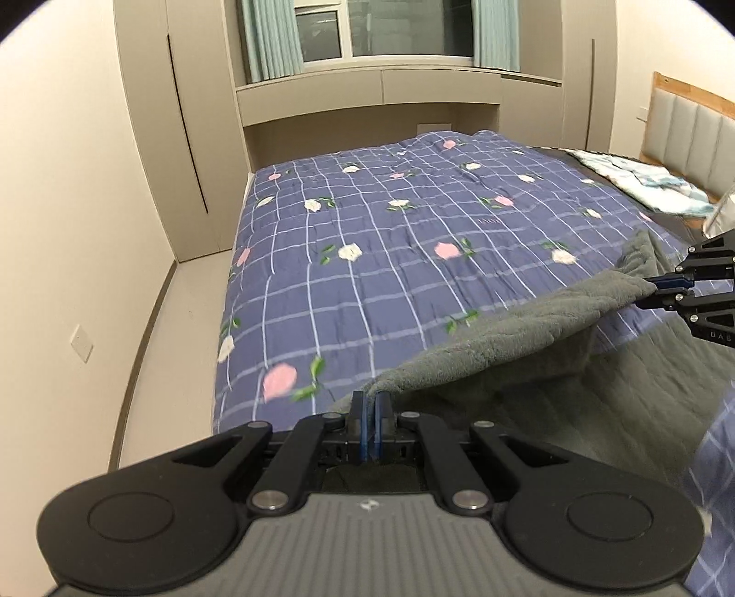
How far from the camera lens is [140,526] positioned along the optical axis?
4.3 cm

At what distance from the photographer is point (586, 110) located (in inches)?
62.32

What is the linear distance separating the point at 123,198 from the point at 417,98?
4.848 feet

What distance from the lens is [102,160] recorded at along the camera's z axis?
0.939 m

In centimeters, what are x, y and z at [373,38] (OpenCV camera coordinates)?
(1.6, -189.1, 172.8)

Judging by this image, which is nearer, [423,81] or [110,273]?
[110,273]

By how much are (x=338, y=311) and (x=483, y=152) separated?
2.831ft

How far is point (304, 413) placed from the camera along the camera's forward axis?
34.1 centimetres

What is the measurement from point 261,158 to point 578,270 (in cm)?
173.7

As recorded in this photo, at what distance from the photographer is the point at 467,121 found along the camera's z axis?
5.682 feet

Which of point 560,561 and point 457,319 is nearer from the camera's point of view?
point 560,561

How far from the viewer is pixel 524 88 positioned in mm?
1467

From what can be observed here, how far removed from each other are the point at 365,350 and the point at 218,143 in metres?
1.487

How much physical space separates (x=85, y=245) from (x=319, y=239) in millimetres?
939

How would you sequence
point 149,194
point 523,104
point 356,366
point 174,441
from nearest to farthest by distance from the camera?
point 356,366
point 174,441
point 149,194
point 523,104

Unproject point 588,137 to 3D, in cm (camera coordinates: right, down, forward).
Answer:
(146.5, -122.2, 171.4)

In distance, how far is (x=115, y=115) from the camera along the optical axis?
38.86 inches

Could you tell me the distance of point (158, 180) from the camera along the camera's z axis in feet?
4.517

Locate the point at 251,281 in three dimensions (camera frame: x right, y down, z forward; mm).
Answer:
(-209, -63, 564)

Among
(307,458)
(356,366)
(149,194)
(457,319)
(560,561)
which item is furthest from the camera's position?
(149,194)

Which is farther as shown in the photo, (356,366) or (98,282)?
(98,282)

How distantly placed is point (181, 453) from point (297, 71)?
2114mm

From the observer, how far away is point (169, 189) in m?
1.430
